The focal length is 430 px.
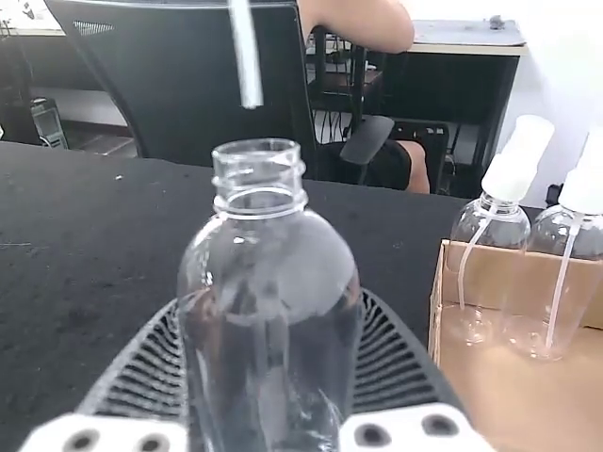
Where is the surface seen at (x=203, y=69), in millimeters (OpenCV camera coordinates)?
(-147, -244, 689)

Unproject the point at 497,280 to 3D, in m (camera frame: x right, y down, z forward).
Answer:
(0.125, 0.037, 0.267)

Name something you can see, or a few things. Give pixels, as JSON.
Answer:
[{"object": "clear open-necked bottle", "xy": [268, 311]}]

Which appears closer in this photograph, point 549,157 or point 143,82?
point 143,82

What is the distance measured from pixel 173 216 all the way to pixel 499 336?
0.938 feet

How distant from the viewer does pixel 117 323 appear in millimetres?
295

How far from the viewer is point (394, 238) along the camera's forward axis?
356 mm

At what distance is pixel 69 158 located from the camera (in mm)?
519

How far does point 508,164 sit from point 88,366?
0.28 m

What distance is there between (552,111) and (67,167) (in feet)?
5.09

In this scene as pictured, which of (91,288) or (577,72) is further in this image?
(577,72)

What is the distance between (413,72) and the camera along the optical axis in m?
1.62

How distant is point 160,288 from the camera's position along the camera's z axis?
321mm

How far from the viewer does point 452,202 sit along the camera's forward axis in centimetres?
39.4

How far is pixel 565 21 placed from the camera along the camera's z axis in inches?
51.82

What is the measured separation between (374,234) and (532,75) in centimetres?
143.3

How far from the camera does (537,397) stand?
0.24 metres

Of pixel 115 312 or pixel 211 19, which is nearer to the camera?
pixel 115 312
